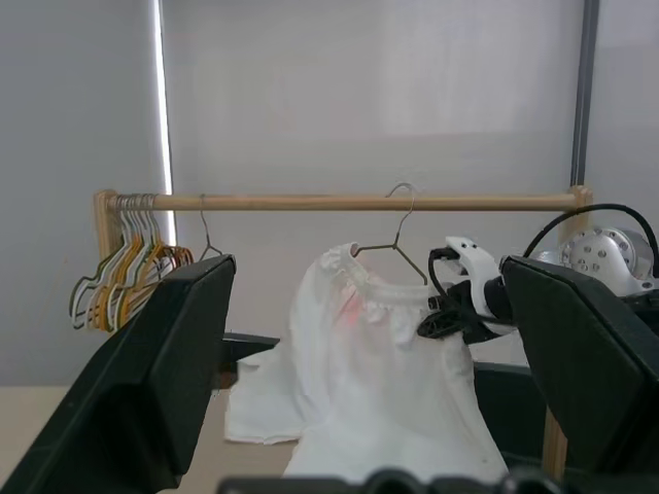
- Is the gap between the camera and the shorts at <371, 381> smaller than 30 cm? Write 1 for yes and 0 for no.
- 0
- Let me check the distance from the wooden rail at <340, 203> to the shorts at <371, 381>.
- 28.5 cm
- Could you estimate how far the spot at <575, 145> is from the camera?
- 106.0 cm
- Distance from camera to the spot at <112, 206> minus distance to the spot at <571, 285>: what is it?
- 66.5 cm
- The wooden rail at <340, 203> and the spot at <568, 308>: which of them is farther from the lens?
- the wooden rail at <340, 203>
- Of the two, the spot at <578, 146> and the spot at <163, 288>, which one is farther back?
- the spot at <578, 146>
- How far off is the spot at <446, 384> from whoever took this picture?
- 50.6 cm
